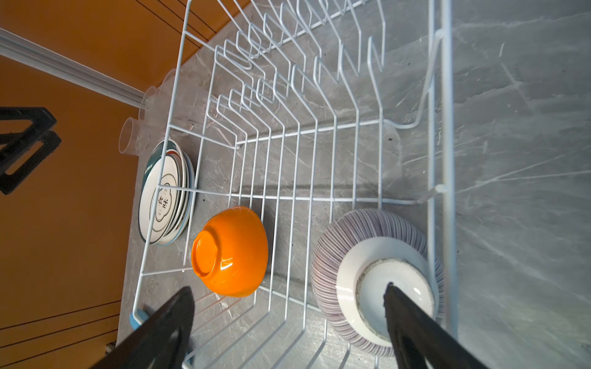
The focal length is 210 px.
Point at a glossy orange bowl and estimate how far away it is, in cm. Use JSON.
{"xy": [231, 249], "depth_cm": 24.6}
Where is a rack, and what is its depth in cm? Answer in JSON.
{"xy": [274, 63], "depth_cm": 35.9}
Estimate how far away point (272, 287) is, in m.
0.286
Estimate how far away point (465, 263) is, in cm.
17.7
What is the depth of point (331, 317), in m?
0.162
